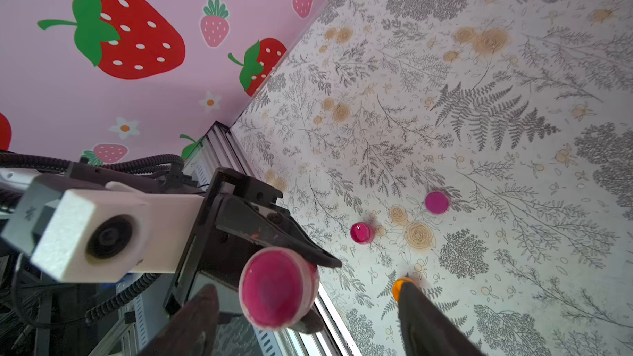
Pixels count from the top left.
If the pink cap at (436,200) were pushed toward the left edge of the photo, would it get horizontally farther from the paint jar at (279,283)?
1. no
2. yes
1.
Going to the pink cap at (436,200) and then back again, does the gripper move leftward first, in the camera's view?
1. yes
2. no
2.
